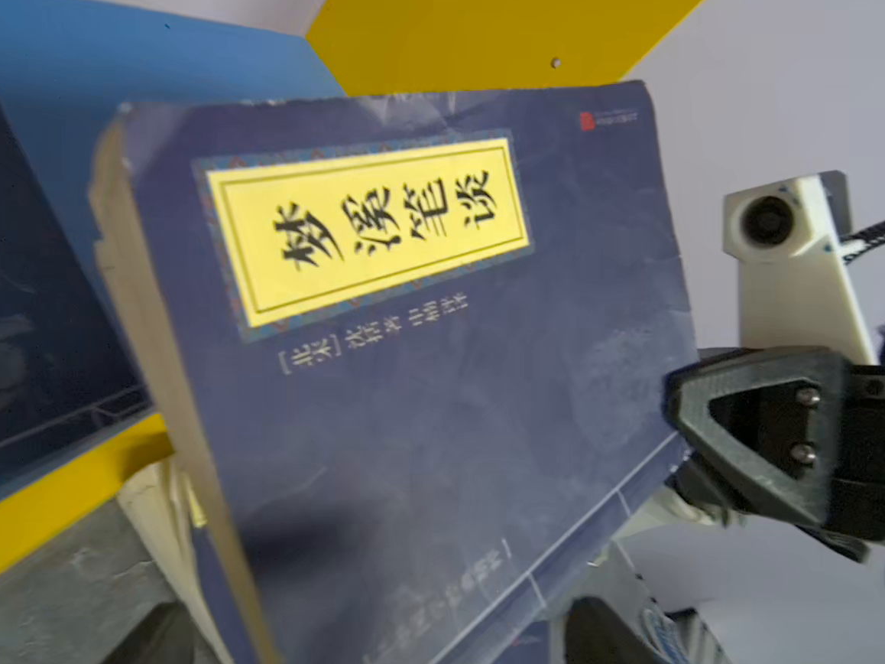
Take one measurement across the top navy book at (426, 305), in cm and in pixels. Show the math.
Physical size ≈ 12.2 cm
Edge pixels: (379, 97), (504, 645)
Size in the image = √((504 - 379)² + (645 - 97)²) = 562 px
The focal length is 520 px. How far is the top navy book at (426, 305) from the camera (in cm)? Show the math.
Distance = focal length · physical size / size in the image = 520 · 12.2 / 562 = 11.3 cm
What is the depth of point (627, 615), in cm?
55.9
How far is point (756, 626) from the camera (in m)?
0.626
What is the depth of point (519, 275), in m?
0.142
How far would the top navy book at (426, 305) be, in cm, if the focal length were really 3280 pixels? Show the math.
Distance = focal length · physical size / size in the image = 3280 · 12.2 / 562 = 71.2 cm
